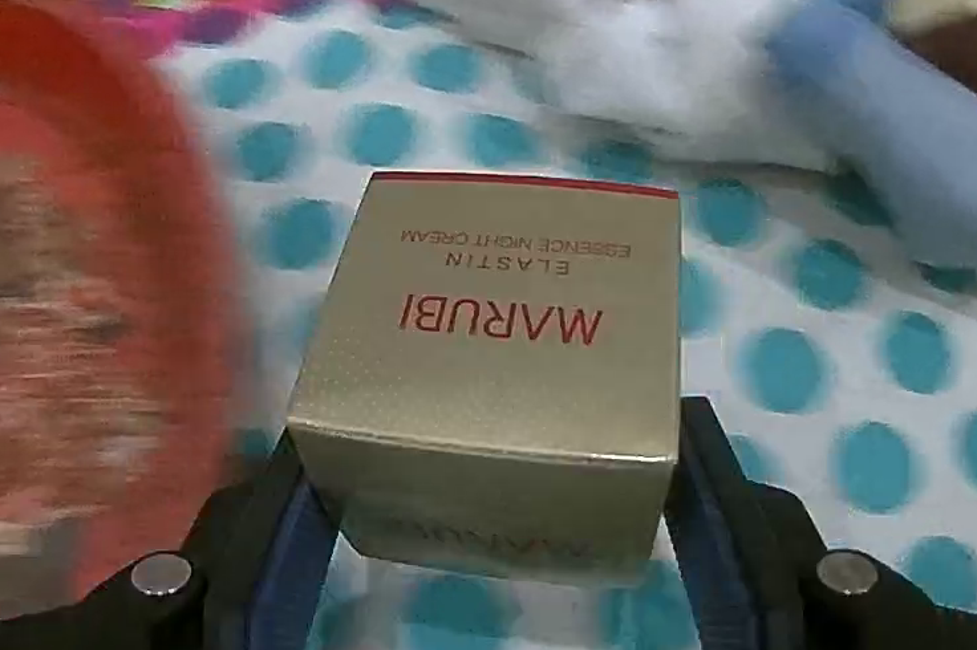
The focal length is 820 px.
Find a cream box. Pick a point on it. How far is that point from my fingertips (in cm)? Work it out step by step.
Where the fingertips would meet: pixel (503, 420), depth: about 13.1 cm
Cream box: pixel (497, 356), depth: about 9.7 cm
Forward = object depth - fingertip depth = 9.7 - 13.1 = -3.4 cm
Right of the fingertips: about -0.1 cm
Down from the fingertips: about -1.7 cm
Total distance = sqrt(forward^2 + right^2 + down^2) = sqrt((-3.4)^2 + (-0.1)^2 + (-1.7)^2) = 3.8 cm
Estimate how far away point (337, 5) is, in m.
0.275
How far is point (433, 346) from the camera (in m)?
0.098
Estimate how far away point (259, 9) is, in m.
0.275
